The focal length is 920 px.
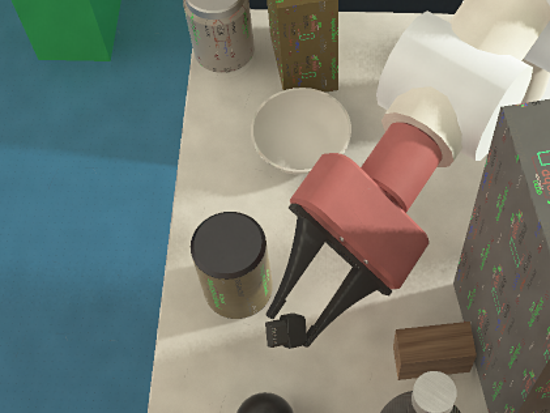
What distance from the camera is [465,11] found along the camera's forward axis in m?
0.874

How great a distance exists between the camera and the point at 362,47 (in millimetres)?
1153

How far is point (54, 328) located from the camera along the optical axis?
73.33 inches

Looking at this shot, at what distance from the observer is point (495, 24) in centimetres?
85.6

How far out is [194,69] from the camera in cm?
115.0

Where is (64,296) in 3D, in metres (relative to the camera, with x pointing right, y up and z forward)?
(-0.420, -0.180, 1.896)

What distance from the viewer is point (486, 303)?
852 millimetres

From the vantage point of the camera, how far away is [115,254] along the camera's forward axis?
1.934 metres

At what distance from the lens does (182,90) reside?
212.6cm

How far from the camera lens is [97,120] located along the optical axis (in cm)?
209.9
